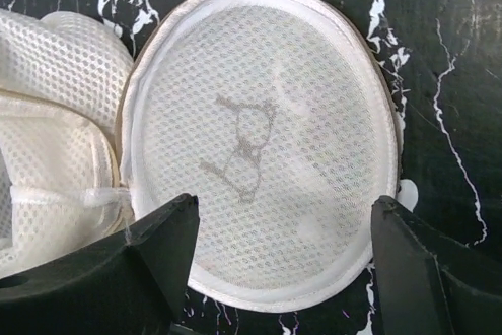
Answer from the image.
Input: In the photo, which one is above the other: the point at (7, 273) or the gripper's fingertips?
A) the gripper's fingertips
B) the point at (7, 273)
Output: A) the gripper's fingertips
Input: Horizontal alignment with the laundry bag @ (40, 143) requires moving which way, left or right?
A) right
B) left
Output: B) left
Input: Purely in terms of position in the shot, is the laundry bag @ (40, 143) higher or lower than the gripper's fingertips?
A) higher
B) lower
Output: A) higher
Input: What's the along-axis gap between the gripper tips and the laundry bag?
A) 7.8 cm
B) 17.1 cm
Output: A) 7.8 cm
